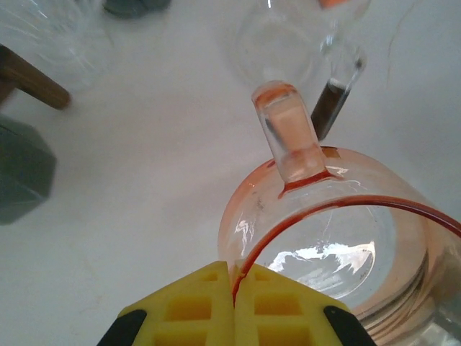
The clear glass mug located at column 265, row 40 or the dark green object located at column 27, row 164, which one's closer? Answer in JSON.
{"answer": "dark green object"}
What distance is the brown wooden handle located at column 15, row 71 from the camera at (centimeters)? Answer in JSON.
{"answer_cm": 18.0}
